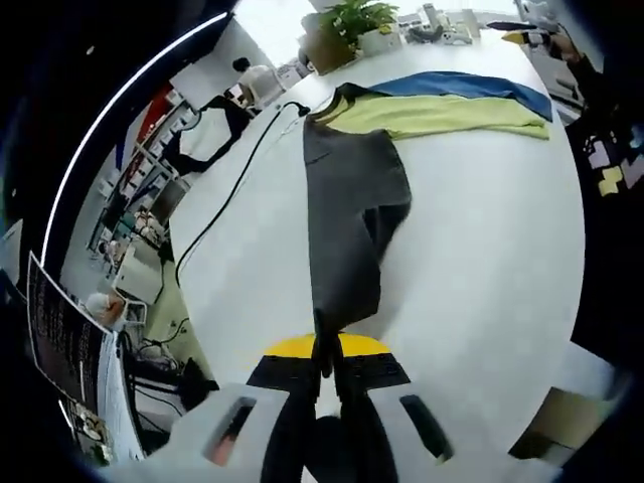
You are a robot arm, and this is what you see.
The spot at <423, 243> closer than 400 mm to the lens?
Yep

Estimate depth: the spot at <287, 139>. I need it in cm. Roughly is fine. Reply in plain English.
The distance from the camera to the spot at <287, 139> is 47 cm.

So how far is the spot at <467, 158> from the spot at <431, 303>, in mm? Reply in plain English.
The segment joining the spot at <467, 158> and the spot at <431, 303> has a length of 168 mm.

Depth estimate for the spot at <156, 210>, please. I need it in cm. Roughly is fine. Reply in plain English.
Measured from the camera, the spot at <156, 210> is 356 cm away.

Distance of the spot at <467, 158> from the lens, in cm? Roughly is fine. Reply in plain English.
From the lens, the spot at <467, 158> is about 19 cm away.

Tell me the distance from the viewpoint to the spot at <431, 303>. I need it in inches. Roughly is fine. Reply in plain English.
Measured from the camera, the spot at <431, 303> is 6 in away.

